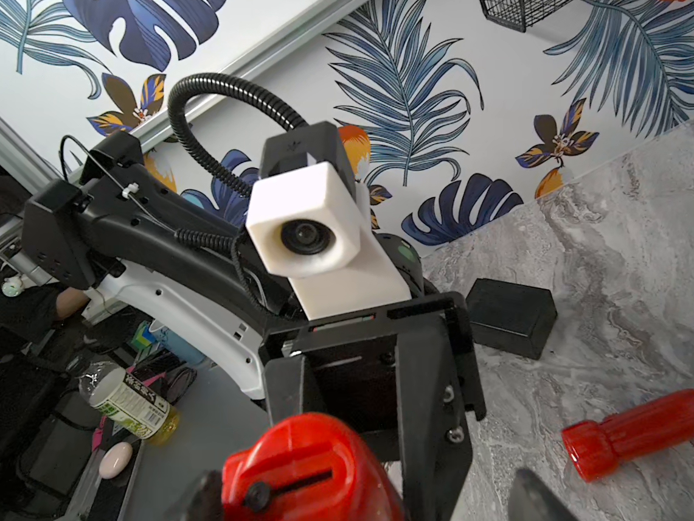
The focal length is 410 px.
To get my fingers lined up with the small black box at column 510, row 311, which way and how far do I move sideways? Answer in mm. Tell me briefly. -> Roughly 172 mm right.
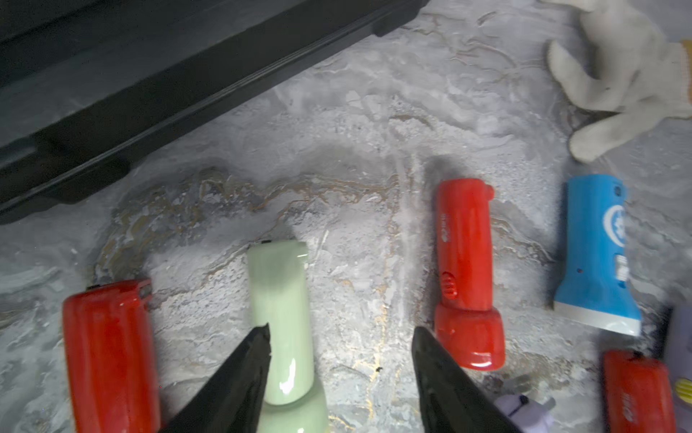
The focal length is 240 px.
To get my fingers lined up with the glossy red plastic flashlight at column 469, row 331, which way and how far do I move sideways? Answer in mm. Tell me briefly. -> Roughly 87 mm right.
